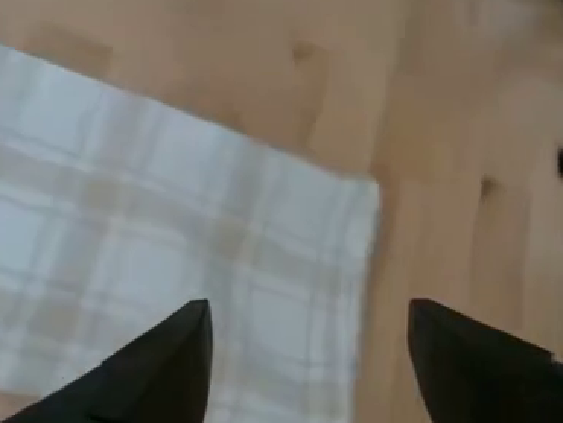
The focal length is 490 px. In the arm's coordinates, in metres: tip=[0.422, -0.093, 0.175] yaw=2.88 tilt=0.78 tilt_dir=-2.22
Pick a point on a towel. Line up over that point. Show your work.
Towel: at (76, 254)
Spot straight below the gripper: (167, 387)
Offset right in the image ~ -0.053 m
Offset up in the image ~ 0.068 m
Image right, in the arm's axes = (cos(yaw), sin(yaw)) = (cos(2.88), sin(2.88)) = (-0.966, 0.259)
Image up, in the arm's axes = (-sin(yaw), cos(yaw)) = (-0.259, -0.966)
Move = offset right * image right + offset up * image up = -0.053 * (-0.966, 0.259) + 0.068 * (-0.259, -0.966) = (0.034, -0.079) m
New position = tip + move = (0.422, -0.093) + (0.034, -0.079) = (0.456, -0.172) m
Length of the move = sqrt(0.034**2 + (-0.079)**2) = 0.086 m
Lined up to begin with (within 0.02 m)? 0.086 >= 0.02, so no
